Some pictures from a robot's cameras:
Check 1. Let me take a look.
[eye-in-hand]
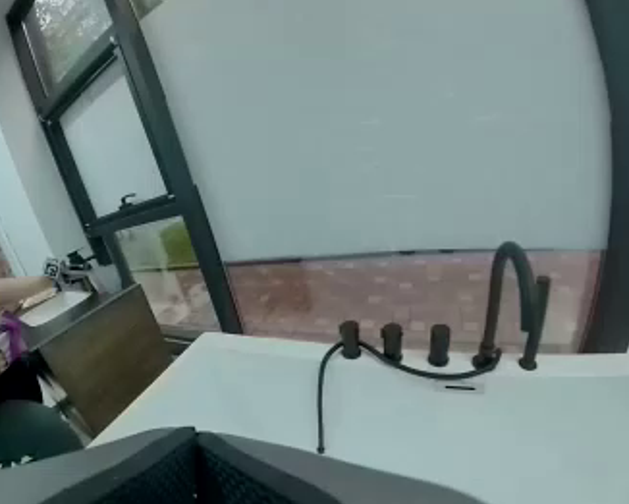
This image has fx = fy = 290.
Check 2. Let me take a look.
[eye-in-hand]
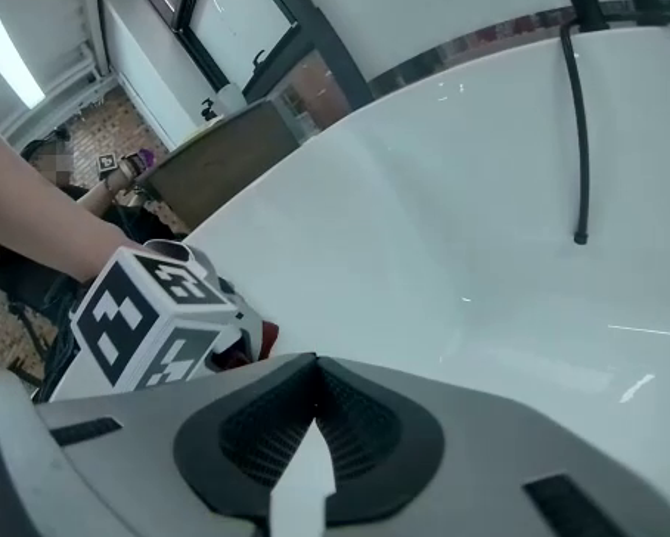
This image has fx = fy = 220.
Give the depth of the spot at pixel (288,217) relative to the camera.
32.4 cm
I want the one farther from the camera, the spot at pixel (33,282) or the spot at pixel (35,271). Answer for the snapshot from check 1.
the spot at pixel (35,271)
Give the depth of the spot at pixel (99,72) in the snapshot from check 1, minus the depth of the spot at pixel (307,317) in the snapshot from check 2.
76.3 cm
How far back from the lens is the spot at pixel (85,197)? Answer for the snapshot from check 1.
147.4 cm
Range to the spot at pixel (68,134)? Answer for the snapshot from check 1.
131.8 cm
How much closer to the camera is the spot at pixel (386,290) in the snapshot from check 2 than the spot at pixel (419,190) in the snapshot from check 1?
62.1 cm
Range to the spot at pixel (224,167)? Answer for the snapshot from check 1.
116.2 cm
